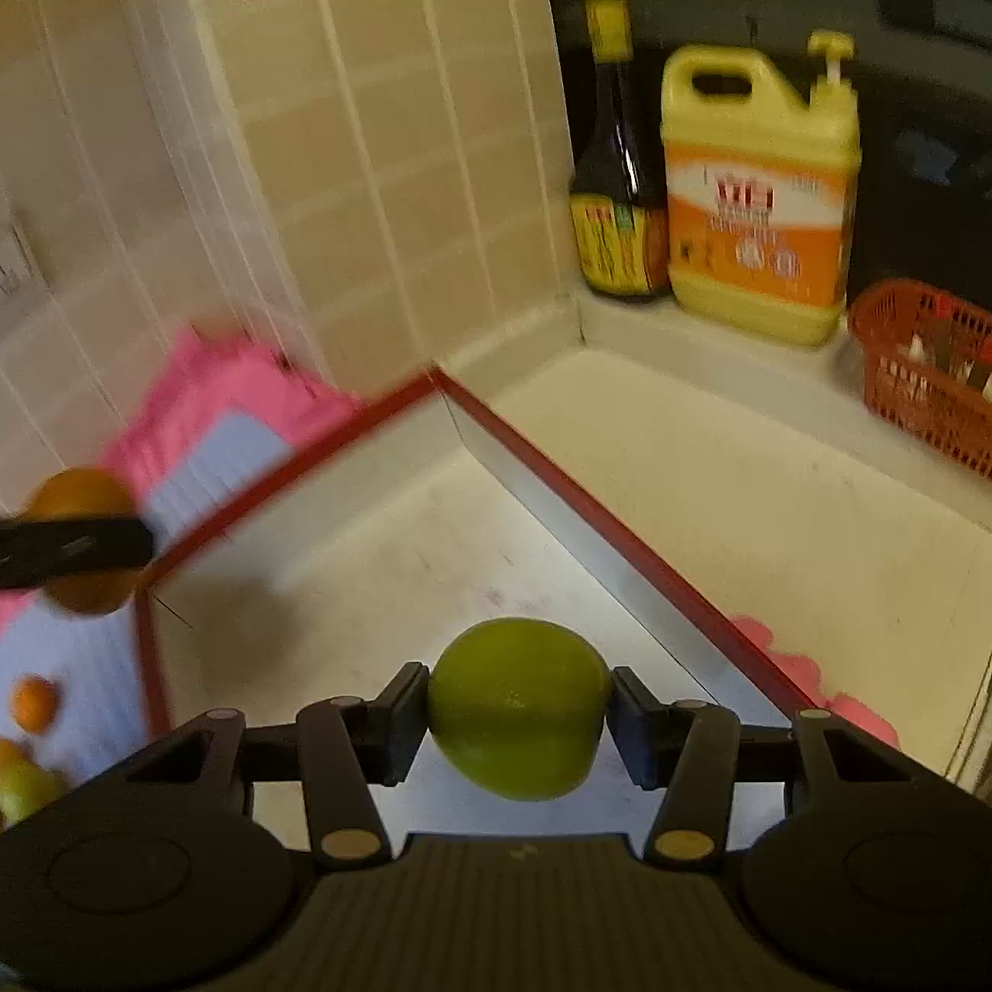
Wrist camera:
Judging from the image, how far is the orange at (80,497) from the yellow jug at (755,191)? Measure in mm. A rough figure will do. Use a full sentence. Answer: The distance separating the orange at (80,497) and the yellow jug at (755,191) is roughly 418 mm.
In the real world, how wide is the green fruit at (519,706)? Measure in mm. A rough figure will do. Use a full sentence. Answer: The physical width of the green fruit at (519,706) comes out to 41 mm.
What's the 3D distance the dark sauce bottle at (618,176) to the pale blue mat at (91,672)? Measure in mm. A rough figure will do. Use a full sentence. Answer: The actual distance between the dark sauce bottle at (618,176) and the pale blue mat at (91,672) is close to 536 mm.
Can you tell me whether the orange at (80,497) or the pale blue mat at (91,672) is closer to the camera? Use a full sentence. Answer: Measured from the camera, the closer of the orange at (80,497) and the pale blue mat at (91,672) is the orange.
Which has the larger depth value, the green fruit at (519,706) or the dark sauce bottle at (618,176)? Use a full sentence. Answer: Of the two, the green fruit at (519,706) and the dark sauce bottle at (618,176), the farther is the dark sauce bottle.
